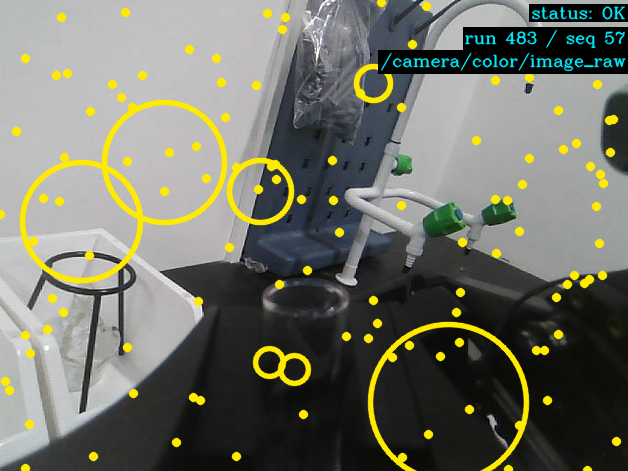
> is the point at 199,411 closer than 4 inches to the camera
Yep.
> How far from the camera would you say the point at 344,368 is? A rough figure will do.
It's roughly 4 inches from the lens.
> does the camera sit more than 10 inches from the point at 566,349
Nope.
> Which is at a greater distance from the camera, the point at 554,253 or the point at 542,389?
I'd go with the point at 554,253.
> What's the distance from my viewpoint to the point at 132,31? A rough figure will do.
The depth is 23 inches.
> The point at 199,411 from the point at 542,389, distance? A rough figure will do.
~4 inches
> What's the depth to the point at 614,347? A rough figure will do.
Approximately 4 inches.
